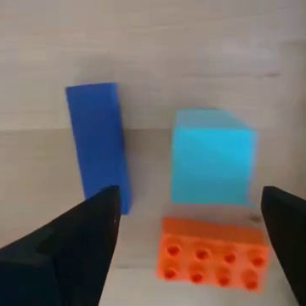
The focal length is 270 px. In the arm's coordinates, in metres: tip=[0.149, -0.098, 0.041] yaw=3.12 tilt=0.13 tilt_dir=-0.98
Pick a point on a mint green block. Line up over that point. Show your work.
Mint green block: pixel (210, 167)
Spot straight below the gripper: (193, 196)
Offset right in the picture ≈ 0.006 m
Offset up in the picture ≈ 0.013 m
Picture right, in the arm's axes = (cos(yaw), sin(yaw)) = (cos(3.12), sin(3.12)) = (-1.000, 0.022)
Picture up, in the arm's axes = (-sin(yaw), cos(yaw)) = (-0.022, -1.000)
Move = offset right × picture right + offset up × picture up = 0.006 × (-1.000, 0.022) + 0.013 × (-0.022, -1.000) = (-0.006, -0.013) m
New position = tip + move = (0.149, -0.098) + (-0.006, -0.013) = (0.143, -0.111) m
Length of the move = √((-0.006)² + (-0.013)²) = 0.014 m
Lined up before moving (within 0.02 m)? 0.014 < 0.02, so yes
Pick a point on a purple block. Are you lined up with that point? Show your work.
Purple block: pixel (97, 145)
Spot straight below the gripper: (193, 196)
Offset right in the picture ≈ -0.049 m
Offset up in the picture ≈ 0.012 m
Picture right, in the arm's axes = (cos(yaw), sin(yaw)) = (cos(3.12), sin(3.12)) = (-1.000, 0.022)
Picture up, in the arm's axes = (-sin(yaw), cos(yaw)) = (-0.022, -1.000)
Move = offset right × picture right + offset up × picture up = -0.049 × (-1.000, 0.022) + 0.012 × (-0.022, -1.000) = (0.049, -0.013) m
New position = tip + move = (0.149, -0.098) + (0.049, -0.013) = (0.198, -0.111) m
Length of the move = √(0.049² + (-0.013)²) = 0.051 m
Lined up (within 0.02 m)? 0.051 ≥ 0.02, so no
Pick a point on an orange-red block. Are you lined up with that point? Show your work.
Orange-red block: pixel (212, 250)
Spot straight below the gripper: (193, 196)
Offset right in the picture ≈ 0.012 m
Offset up in the picture ≈ -0.047 m
Picture right, in the arm's axes = (cos(yaw), sin(yaw)) = (cos(3.12), sin(3.12)) = (-1.000, 0.022)
Picture up, in the arm's axes = (-sin(yaw), cos(yaw)) = (-0.022, -1.000)
Move = offset right × picture right + offset up × picture up = 0.012 × (-1.000, 0.022) + (-0.047) × (-0.022, -1.000) = (-0.011, 0.047) m
New position = tip + move = (0.149, -0.098) + (-0.011, 0.047) = (0.138, -0.051) m
Length of the move = √((-0.011)² + 0.047²) = 0.048 m
Lined up (within 0.02 m)? 0.048 ≥ 0.02, so no
